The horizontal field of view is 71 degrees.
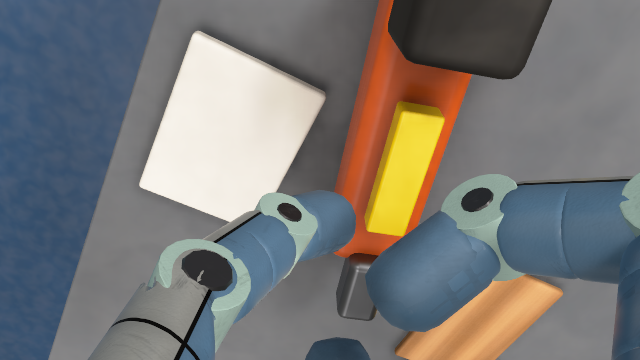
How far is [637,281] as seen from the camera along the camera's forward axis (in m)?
0.061

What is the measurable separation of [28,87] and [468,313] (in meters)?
1.235

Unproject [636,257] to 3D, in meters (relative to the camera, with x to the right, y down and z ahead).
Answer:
(0.045, 0.011, 0.064)

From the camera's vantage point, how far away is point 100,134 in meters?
1.242

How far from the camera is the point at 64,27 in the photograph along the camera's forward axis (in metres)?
1.099

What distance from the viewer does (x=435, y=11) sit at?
6.97 inches

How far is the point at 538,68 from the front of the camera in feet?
0.955

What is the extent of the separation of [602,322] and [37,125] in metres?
1.339

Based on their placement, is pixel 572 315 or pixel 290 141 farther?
pixel 572 315

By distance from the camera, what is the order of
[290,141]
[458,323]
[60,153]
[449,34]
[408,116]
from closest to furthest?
1. [449,34]
2. [408,116]
3. [290,141]
4. [458,323]
5. [60,153]

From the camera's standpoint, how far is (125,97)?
1190mm

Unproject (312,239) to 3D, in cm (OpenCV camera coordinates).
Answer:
(-0.2, 1.5, 11.6)

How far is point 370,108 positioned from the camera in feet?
0.831

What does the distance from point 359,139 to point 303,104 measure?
0.049m

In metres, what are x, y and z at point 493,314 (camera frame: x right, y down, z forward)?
(0.150, 0.117, 0.391)

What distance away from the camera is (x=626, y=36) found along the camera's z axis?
282 millimetres

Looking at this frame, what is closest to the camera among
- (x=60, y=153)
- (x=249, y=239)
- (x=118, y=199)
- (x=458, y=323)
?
(x=249, y=239)

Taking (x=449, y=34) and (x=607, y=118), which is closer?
(x=449, y=34)

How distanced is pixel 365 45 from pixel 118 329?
0.807ft

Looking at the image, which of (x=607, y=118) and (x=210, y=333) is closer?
(x=210, y=333)

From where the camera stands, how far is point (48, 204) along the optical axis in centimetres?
135.4

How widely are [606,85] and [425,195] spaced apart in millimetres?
143

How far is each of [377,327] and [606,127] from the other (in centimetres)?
24.4
